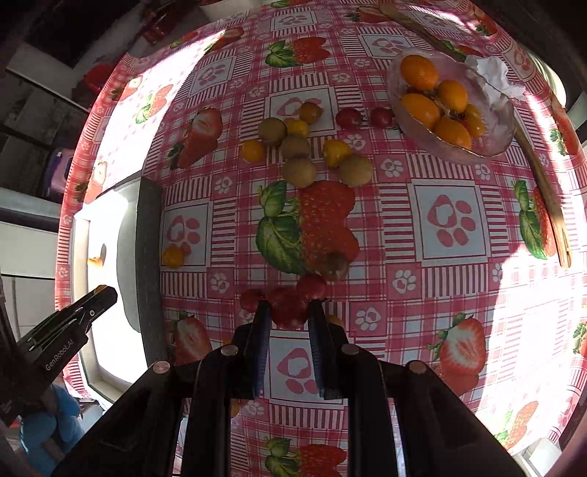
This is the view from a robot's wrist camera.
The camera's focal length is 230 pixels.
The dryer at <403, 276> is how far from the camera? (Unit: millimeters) I don't see any dryer in this image.
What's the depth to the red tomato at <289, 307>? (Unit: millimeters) About 117mm.
